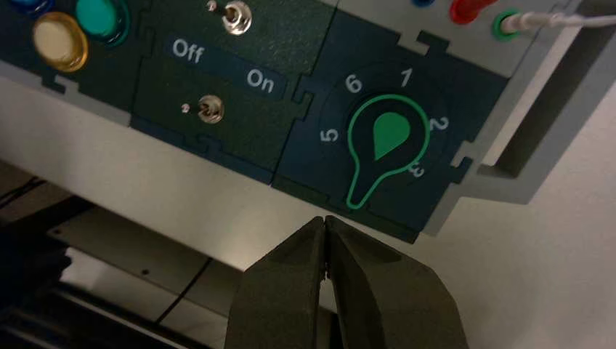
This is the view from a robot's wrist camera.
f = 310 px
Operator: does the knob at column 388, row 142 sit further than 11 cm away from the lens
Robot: Yes.
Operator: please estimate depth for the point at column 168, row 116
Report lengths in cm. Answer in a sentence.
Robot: The distance between the lens and the point at column 168, row 116 is 19.5 cm.
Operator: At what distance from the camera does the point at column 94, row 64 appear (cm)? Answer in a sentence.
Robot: The distance from the camera to the point at column 94, row 64 is 19.1 cm.
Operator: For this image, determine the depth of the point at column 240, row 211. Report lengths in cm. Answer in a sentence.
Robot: The point at column 240, row 211 lies at roughly 30.8 cm from the camera.
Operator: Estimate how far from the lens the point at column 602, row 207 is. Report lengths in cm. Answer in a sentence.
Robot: From the lens, the point at column 602, row 207 is about 26.2 cm away.
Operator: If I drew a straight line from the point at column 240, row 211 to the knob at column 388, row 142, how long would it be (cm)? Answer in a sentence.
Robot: The point at column 240, row 211 and the knob at column 388, row 142 sit about 19.1 cm from each other.
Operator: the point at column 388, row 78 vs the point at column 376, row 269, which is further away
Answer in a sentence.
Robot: When the point at column 388, row 78 and the point at column 376, row 269 are compared by camera distance, the farther is the point at column 388, row 78.
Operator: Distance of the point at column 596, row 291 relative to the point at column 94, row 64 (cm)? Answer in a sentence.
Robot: Going straight from the point at column 94, row 64 to the point at column 596, row 291 covers 45.0 cm.
